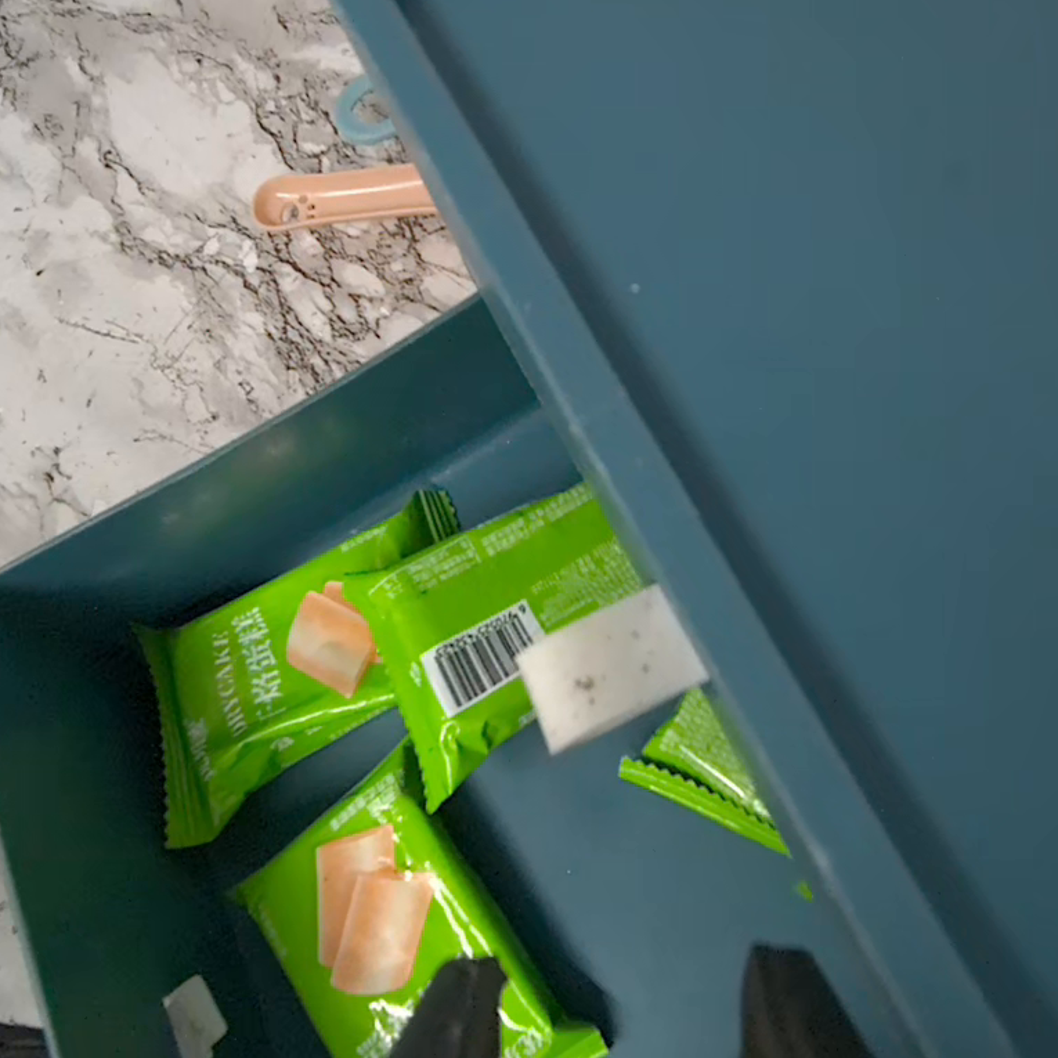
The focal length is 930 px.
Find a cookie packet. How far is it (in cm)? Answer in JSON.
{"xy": [364, 905], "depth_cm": 20.9}
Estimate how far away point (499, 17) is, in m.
0.112
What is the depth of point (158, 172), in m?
0.398
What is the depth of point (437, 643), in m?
0.214
